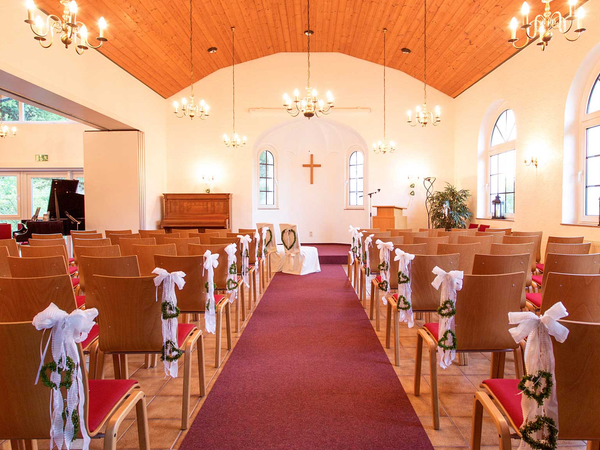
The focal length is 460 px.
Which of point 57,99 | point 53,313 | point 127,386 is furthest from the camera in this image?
point 57,99

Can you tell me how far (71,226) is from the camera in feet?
32.9

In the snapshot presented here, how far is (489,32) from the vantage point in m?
7.59

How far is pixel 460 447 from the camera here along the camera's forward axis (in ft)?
7.32

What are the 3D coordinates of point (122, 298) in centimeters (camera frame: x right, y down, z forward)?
(-88, 36, 231)

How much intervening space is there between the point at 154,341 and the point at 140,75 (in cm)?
841

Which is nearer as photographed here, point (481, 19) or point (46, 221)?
point (481, 19)

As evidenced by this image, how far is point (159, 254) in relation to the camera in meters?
3.22

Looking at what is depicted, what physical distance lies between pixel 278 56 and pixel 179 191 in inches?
165

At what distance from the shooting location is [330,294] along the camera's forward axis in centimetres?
616

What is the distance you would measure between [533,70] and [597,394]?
7.53 m

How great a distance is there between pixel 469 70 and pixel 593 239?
4.83m

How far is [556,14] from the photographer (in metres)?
4.08

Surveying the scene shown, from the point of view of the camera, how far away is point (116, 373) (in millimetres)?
2766

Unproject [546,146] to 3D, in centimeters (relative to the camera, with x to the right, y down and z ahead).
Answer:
(401, -128, 722)

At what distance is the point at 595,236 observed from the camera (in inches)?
233

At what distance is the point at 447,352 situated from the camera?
230 centimetres

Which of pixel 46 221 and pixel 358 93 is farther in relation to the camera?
pixel 358 93

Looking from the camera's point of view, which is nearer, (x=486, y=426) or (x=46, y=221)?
(x=486, y=426)

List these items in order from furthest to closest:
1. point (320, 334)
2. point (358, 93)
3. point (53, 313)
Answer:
point (358, 93), point (320, 334), point (53, 313)

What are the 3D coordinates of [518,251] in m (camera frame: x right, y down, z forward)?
(1.73, 0.21, 3.55)

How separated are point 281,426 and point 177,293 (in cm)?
114

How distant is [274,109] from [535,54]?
6.03 metres
